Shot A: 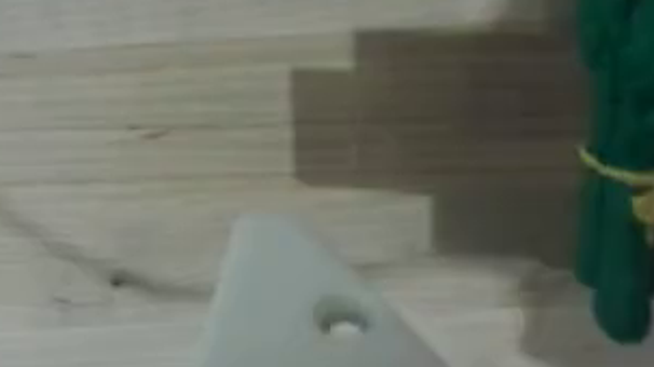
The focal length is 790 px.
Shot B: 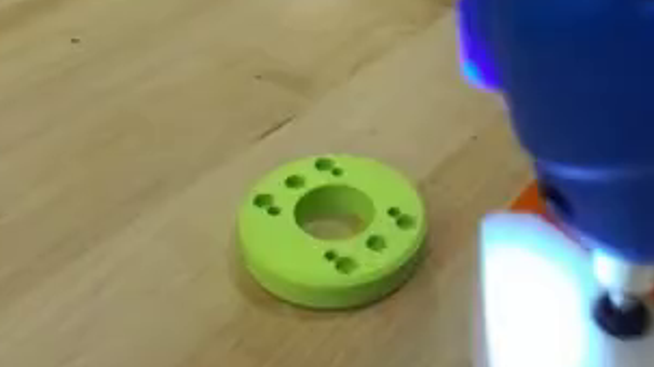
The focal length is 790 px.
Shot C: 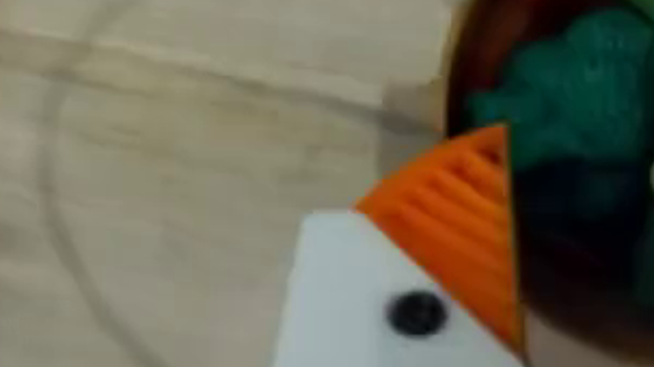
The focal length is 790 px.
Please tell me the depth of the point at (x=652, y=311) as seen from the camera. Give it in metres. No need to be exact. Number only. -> 0.23
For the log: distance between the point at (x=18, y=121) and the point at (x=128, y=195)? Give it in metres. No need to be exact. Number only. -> 0.05
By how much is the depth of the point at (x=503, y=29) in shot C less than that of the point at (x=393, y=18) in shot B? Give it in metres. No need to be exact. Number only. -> 0.32
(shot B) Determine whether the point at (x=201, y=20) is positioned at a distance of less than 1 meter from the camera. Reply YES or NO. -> YES.
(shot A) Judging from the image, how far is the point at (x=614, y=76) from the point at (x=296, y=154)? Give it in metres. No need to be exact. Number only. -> 0.09
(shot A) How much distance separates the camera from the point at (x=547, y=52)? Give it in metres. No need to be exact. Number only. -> 0.19
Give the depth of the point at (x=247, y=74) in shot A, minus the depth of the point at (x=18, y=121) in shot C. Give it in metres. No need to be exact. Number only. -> -0.12
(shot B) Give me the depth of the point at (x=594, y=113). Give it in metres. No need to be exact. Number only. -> 0.11
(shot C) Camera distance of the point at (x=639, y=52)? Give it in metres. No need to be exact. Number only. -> 0.19
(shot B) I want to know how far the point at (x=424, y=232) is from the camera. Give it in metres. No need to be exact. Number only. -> 0.37
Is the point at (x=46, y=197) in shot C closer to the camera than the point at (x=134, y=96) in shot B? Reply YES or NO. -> YES.
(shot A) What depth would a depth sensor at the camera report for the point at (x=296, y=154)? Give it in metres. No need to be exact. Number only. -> 0.22
